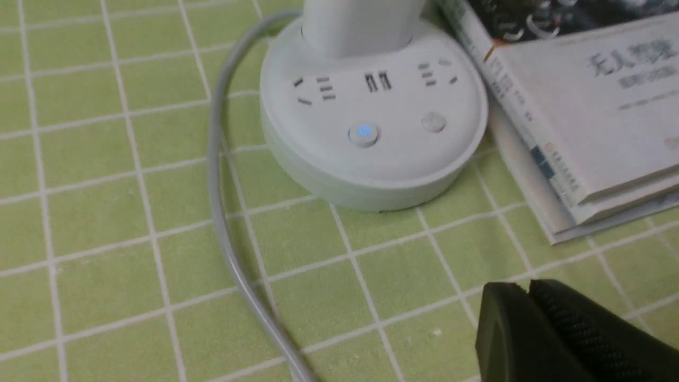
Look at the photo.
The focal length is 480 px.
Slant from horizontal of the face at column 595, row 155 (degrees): 1 deg
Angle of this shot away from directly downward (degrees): 29 deg
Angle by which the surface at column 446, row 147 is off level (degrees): 11 deg
